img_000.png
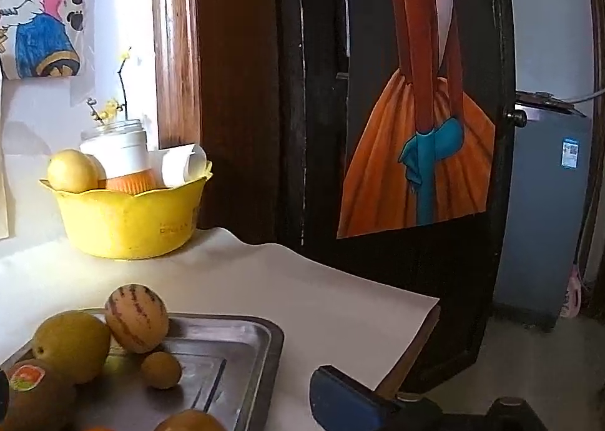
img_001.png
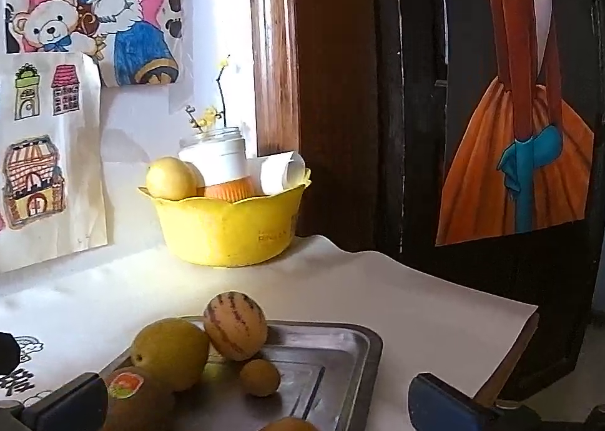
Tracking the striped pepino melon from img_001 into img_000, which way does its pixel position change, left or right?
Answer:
left
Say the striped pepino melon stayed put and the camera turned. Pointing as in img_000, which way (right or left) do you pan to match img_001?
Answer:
left
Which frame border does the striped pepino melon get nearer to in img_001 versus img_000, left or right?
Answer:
right
